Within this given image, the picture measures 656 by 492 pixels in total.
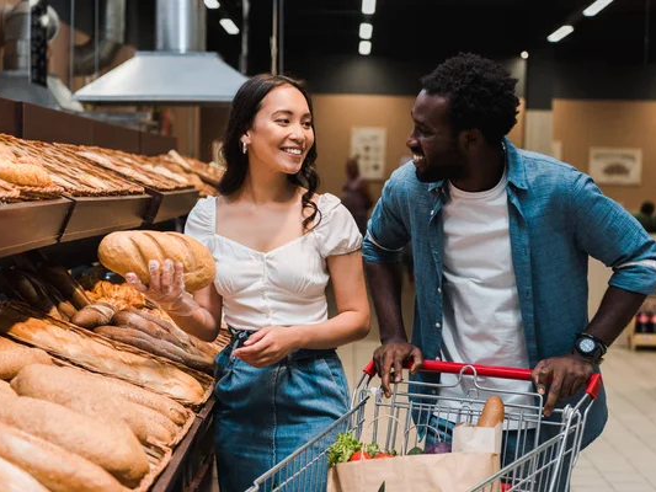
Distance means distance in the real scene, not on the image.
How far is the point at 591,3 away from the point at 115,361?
8.69m

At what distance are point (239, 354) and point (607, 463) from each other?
3.74m

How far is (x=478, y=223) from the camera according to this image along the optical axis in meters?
2.47

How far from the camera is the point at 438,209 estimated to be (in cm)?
247

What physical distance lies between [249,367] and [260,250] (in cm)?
32

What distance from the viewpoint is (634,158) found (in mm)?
10097

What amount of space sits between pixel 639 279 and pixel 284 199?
3.22 ft

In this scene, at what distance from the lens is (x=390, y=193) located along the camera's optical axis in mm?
2685

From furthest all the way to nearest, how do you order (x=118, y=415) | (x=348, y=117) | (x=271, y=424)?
(x=348, y=117)
(x=271, y=424)
(x=118, y=415)

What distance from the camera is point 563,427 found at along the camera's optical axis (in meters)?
2.33

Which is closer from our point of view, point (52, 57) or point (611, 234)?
point (611, 234)

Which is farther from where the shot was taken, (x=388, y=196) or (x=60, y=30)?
(x=60, y=30)

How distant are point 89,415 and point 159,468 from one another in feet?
0.60

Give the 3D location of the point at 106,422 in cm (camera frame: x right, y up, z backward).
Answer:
(-45, -35, -194)

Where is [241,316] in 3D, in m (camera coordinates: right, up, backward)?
(-0.24, -0.20, -2.66)

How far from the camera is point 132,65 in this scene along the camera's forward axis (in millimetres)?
7004

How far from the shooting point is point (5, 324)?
2.62 metres

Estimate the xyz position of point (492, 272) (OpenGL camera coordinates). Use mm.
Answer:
(421, -68, -2465)

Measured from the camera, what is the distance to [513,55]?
393 inches

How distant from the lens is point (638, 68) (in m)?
10.2

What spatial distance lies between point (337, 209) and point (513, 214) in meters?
0.53

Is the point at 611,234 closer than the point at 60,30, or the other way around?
the point at 611,234

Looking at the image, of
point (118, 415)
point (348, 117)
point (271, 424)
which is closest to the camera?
point (118, 415)
